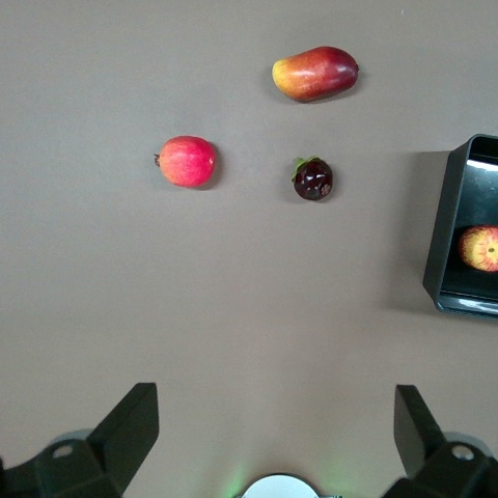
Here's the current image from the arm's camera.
### How broad is the dark cherry-like fruit @ x=312, y=180 in inches? Format: JSON
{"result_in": 2.3}

### Does the width of the plain red round fruit @ x=187, y=161 exceed 2 in? Format: JSON
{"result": true}

### what's the real distance the red-yellow mango @ x=315, y=74 to the plain red round fruit @ x=187, y=161
Measure in inches. Format: JSON
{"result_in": 8.5}

### How far is the bin @ x=437, y=245 from the dark cherry-like fruit @ x=312, y=180 in inches? Format: JSON
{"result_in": 8.1}

